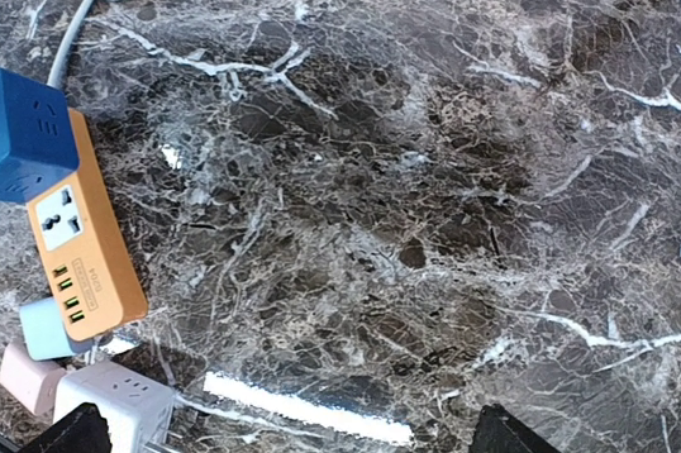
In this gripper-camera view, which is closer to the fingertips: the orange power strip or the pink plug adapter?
orange power strip
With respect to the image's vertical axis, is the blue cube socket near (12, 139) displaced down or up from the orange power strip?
up
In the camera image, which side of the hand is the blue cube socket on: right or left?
left
